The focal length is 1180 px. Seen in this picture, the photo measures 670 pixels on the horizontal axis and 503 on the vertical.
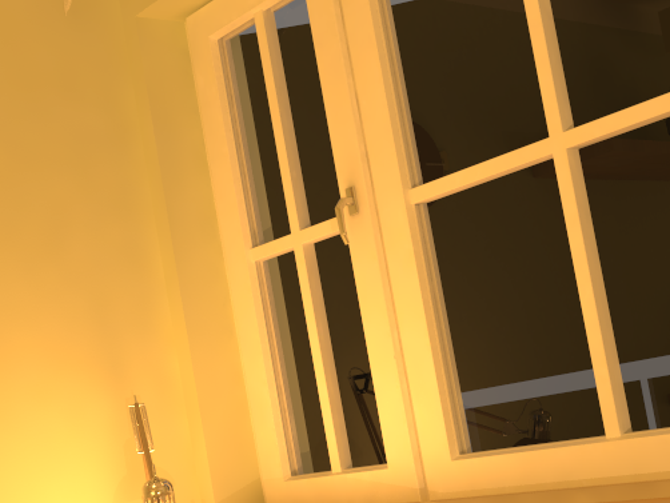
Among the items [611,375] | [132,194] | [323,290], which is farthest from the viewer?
[132,194]

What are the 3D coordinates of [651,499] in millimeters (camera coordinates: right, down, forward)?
(539, 423, 2024)

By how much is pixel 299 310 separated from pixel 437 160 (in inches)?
20.6

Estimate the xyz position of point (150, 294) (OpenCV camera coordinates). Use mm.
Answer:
(-437, 101, 2780)

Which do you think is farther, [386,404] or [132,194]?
[132,194]

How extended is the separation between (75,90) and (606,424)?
1448 mm

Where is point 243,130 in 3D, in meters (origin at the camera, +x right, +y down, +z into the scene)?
(-0.22, -0.29, 2.83)

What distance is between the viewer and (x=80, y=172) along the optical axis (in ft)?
8.96

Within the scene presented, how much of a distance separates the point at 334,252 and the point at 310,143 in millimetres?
253

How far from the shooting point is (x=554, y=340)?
219 centimetres

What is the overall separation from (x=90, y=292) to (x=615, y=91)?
4.07 ft

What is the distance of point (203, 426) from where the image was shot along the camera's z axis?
2.73 metres

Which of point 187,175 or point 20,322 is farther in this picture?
point 187,175

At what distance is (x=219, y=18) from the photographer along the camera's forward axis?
2.84 metres

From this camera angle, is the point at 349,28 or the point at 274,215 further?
the point at 274,215

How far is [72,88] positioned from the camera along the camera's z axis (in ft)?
9.08

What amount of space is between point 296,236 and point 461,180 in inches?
19.3

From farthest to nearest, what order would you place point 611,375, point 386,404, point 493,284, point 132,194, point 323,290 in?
point 132,194
point 323,290
point 386,404
point 493,284
point 611,375

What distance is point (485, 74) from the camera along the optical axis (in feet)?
7.56

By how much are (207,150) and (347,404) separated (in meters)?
0.75

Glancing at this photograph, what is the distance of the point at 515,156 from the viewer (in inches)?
87.8

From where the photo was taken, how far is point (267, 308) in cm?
278

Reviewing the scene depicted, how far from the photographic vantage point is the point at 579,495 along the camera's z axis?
7.05 ft
